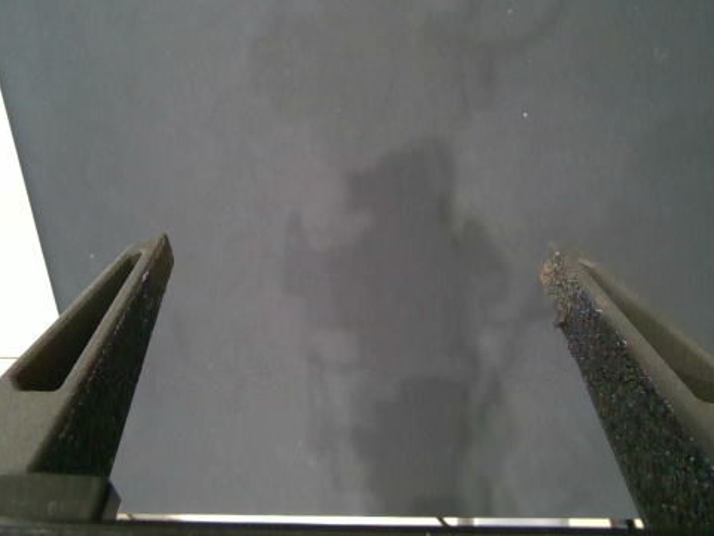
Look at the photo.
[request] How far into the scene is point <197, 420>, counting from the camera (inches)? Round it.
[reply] 13 in.
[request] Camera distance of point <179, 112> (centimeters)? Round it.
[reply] The camera is 28 cm from point <179, 112>.
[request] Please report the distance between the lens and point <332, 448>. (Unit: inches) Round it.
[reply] 13 in, roughly.
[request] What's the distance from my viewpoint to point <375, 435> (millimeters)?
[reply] Depth: 322 mm.
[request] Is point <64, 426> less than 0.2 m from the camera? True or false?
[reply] True.
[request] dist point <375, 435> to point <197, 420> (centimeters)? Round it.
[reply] Approximately 12 cm.
